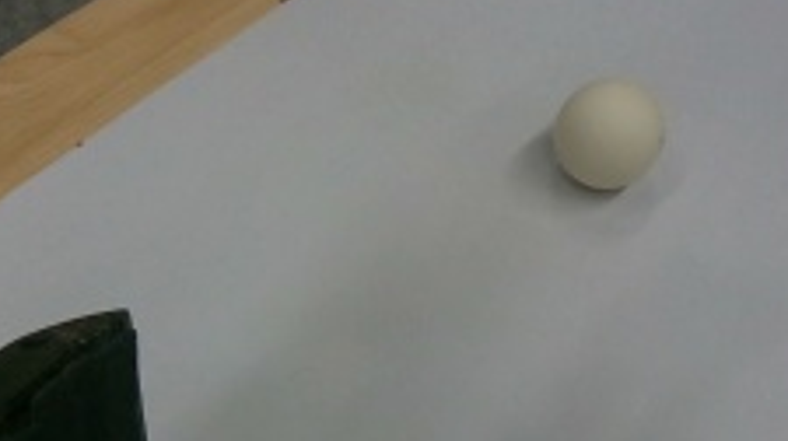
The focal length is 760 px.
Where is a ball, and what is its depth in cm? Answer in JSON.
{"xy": [611, 134], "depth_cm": 26.8}
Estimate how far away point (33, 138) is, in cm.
34.2
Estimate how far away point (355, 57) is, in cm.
33.4
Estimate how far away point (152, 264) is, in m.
0.28
